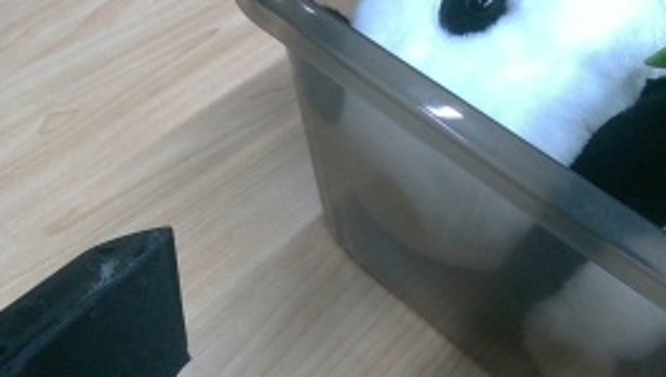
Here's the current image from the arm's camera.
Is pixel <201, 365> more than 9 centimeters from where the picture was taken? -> yes
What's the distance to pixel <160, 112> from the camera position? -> Around 30.2 centimeters.
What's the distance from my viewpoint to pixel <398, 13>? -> Estimated at 17.7 centimeters.
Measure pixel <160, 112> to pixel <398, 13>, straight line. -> The distance is about 16.7 centimeters.
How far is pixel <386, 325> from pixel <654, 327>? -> My estimate is 11.9 centimeters.
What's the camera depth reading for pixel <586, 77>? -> Maybe 14.7 centimeters.
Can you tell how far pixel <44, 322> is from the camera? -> Approximately 6.6 centimeters.
